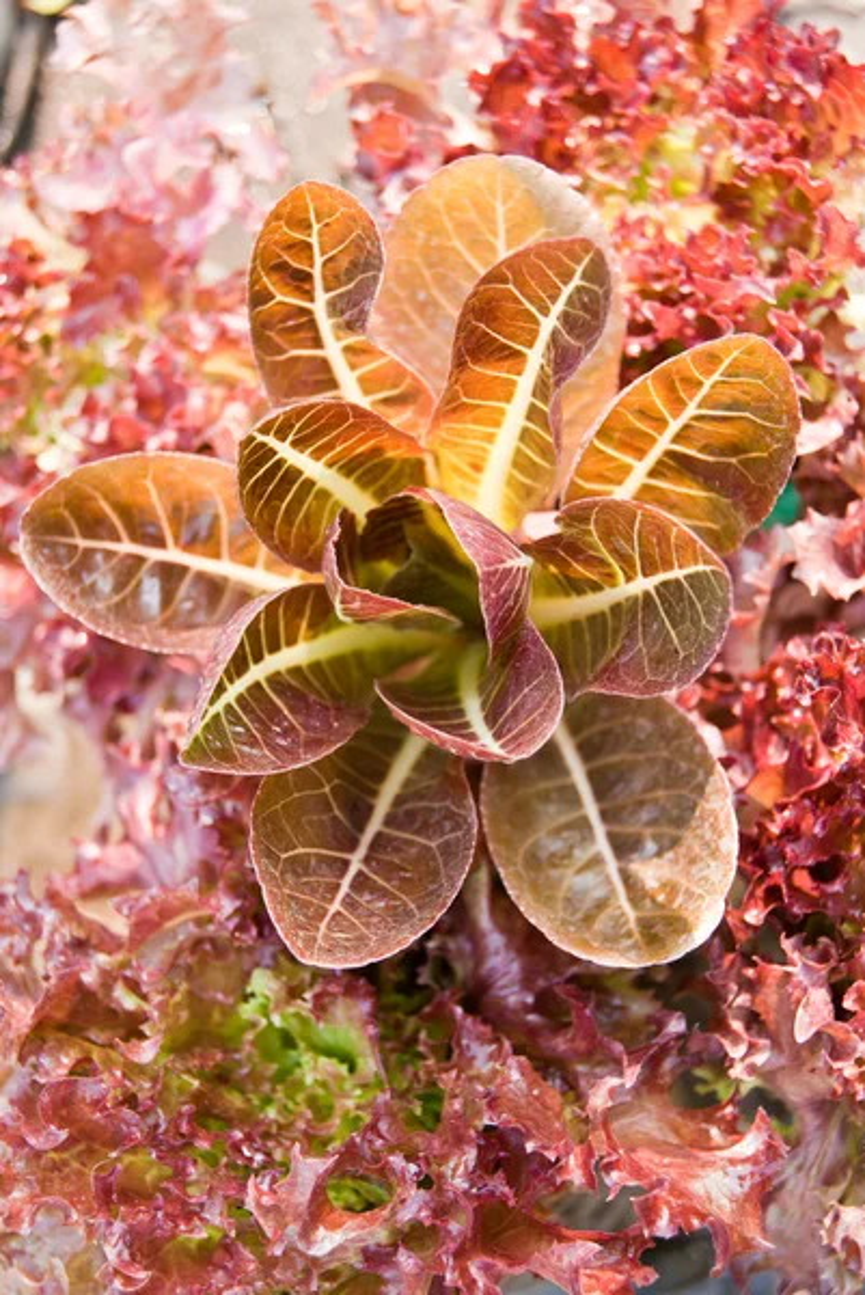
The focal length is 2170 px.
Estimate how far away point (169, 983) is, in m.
0.550
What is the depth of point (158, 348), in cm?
60.2
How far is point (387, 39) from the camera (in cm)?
62.6
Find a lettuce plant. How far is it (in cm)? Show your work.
Position in the image: (449, 579)
Endpoints: (410, 203), (566, 948)
Apparent span = √((566 - 410)² + (948 - 203)²) = 761 px
Actual span ≈ 18.0 cm
Depth = focal length × actual span / apparent span = 2170 × 18.0 / 761 = 51.3 cm
